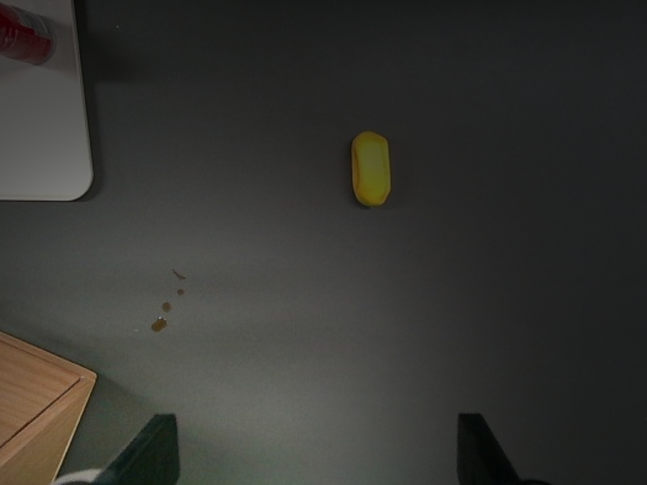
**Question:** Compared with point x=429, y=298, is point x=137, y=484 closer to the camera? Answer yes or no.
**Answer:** yes

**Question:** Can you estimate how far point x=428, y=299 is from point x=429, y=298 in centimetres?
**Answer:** 0.2

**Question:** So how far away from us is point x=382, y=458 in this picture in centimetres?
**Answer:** 63.7

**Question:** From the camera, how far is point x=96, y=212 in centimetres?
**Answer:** 57.8

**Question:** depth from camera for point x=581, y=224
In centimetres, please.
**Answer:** 56.2

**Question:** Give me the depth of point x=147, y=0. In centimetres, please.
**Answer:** 52.7

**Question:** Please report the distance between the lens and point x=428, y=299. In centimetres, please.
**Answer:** 58.7

